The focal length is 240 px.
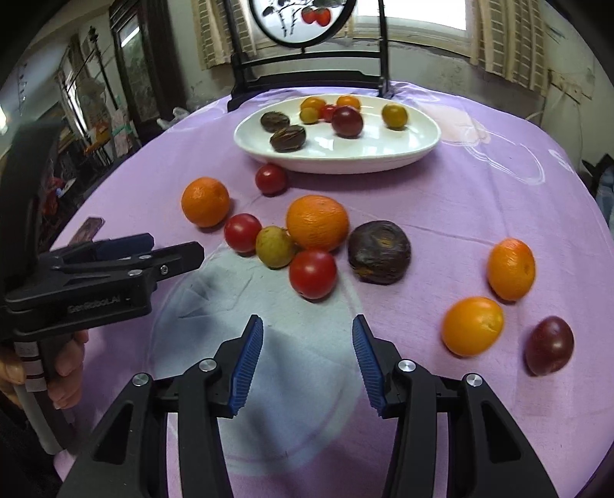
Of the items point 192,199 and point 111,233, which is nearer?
point 192,199

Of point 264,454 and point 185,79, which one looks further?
point 185,79

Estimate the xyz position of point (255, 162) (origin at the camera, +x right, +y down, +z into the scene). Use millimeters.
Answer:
(-64, -120, 265)

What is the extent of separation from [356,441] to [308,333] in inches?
2.79

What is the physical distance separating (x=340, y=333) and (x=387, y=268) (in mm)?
48

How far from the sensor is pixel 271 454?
9.5 centimetres

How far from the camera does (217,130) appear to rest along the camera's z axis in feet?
1.172

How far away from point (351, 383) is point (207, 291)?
0.119 metres

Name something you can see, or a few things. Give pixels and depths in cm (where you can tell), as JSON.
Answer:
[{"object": "red tomato", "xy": [271, 178], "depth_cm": 20.6}, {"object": "dark plum", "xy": [550, 345]}, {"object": "white oval plate", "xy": [384, 153]}, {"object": "green fruit", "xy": [274, 246], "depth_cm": 15.7}, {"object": "dark brown fruit", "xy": [379, 252], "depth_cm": 14.1}]

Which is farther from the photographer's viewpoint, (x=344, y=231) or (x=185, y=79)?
(x=185, y=79)

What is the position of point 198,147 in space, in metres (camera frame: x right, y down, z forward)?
(-0.183, -0.189, 0.329)

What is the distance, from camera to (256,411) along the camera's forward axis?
4.39 inches

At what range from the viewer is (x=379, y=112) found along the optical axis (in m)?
0.303

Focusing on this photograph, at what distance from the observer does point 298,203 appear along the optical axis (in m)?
0.161

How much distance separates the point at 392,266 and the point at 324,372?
0.075 metres

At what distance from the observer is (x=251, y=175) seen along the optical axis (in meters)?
0.248

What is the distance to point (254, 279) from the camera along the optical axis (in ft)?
0.545

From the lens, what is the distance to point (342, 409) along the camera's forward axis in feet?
0.356
